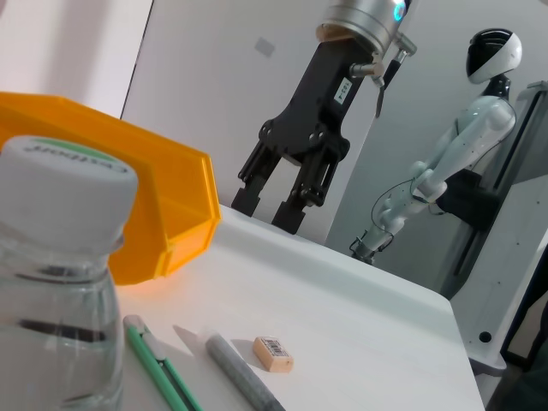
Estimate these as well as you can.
I want to know how far the spot at (245, 29) is from the camera.
(a) 1.614m
(b) 0.834m
(c) 0.431m
(d) 3.122m
Answer: b
At what distance from the camera does the spot at (389, 266) appear?
(a) 0.247m
(b) 1.096m
(c) 2.308m
(d) 0.520m
Answer: c
If I'm looking through this camera, how far away is the spot at (64, 93)?
(a) 1.371m
(b) 0.710m
Answer: b
distance camera the spot at (315, 390)
(a) 0.816m
(b) 0.415m
Answer: b
What's the z-distance of the spot at (419, 97) from the camera?
(a) 2.257m
(b) 0.542m
(c) 1.106m
Answer: a
Along the optical axis, what's the offset from the spot at (250, 289) to the spot at (505, 322)?
(a) 1.405m
(b) 2.038m
Answer: a
